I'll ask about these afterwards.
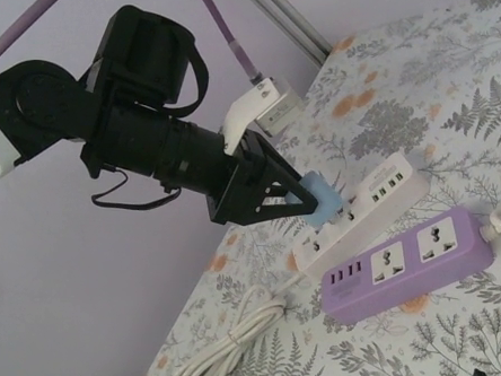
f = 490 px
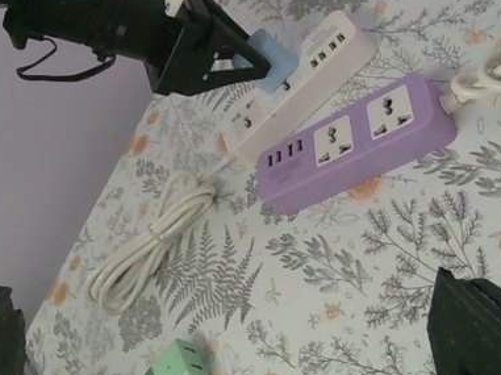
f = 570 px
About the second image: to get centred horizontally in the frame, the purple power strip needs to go left.
